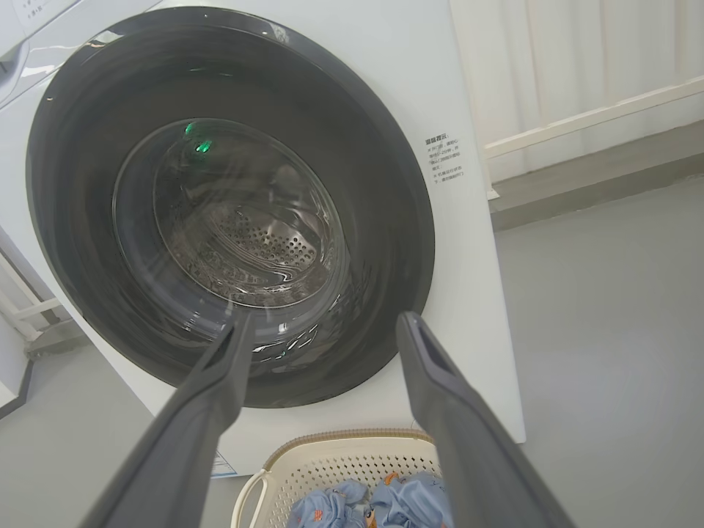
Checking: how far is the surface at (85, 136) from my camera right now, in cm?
About 34.4 cm

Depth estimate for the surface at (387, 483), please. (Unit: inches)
About 20.2 in

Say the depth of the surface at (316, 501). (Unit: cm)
About 47.6 cm

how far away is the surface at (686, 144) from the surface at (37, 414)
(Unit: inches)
About 84.1 in

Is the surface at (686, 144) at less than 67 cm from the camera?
No

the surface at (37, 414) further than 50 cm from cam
Yes

